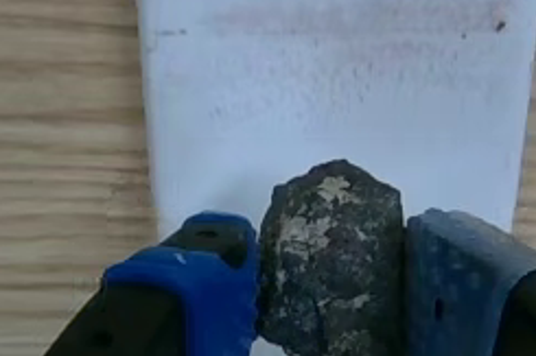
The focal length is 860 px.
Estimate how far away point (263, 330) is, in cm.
13.6
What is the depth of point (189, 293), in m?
0.111
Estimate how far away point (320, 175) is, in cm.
13.1
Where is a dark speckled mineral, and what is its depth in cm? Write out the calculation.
Pixel: (331, 230)
Opposite edges: (261, 271), (401, 274)
Apparent span = √((401 − 261)² + (274 − 271)²) = 140 px
Real span ≈ 2.1 cm
Depth = focal length × real span ÷ apparent span = 860 × 2.1 ÷ 140 = 12.9 cm
